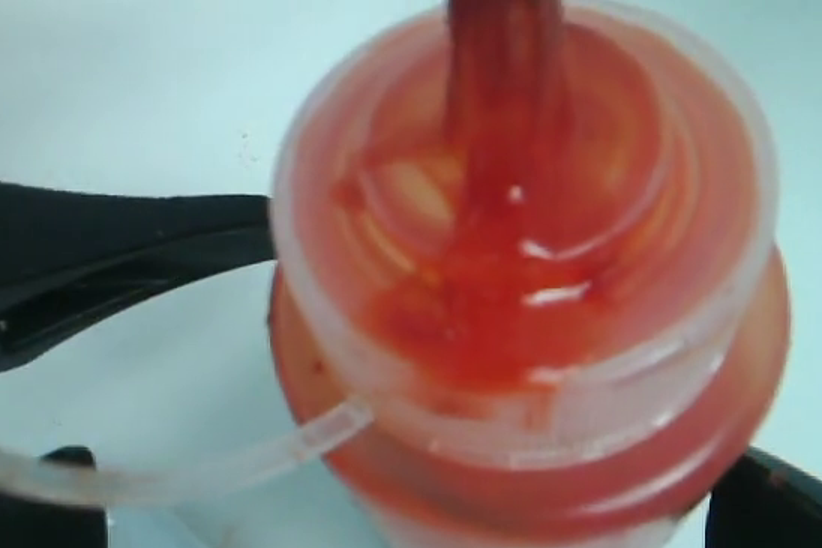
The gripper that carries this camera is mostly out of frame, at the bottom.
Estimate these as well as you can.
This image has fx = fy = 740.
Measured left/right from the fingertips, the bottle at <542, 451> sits 1.5 centimeters to the right.
